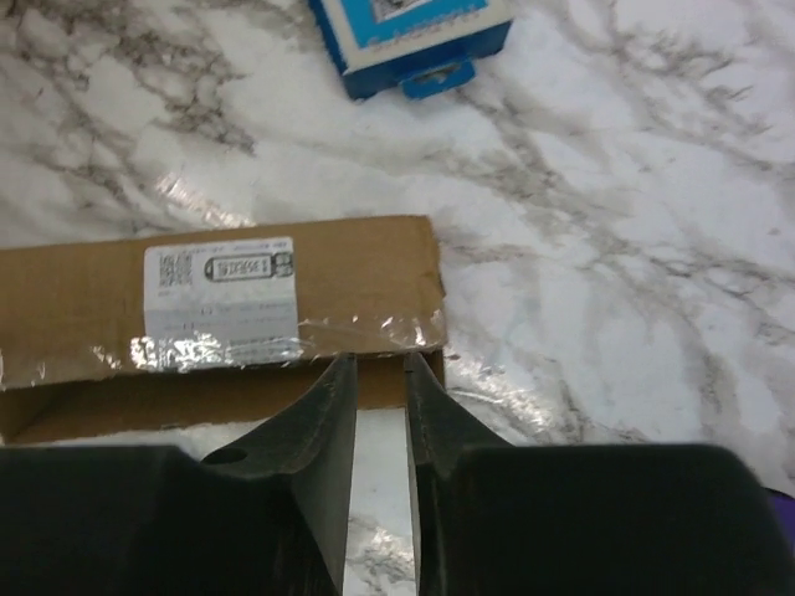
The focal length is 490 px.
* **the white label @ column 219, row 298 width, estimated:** 3.0 inches
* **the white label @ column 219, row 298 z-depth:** 9.7 inches
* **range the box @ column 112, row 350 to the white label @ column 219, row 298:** 2.3 inches
